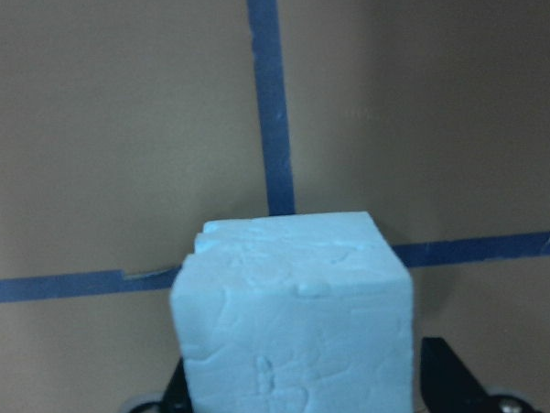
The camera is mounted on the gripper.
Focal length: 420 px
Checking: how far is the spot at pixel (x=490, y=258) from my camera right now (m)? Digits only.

0.16

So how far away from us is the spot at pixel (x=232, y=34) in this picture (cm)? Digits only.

14

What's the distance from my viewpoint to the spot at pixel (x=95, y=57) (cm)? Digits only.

15

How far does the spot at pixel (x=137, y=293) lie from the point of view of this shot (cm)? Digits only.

17

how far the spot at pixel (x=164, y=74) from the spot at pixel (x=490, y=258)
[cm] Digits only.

14

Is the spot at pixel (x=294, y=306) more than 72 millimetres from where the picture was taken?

Yes

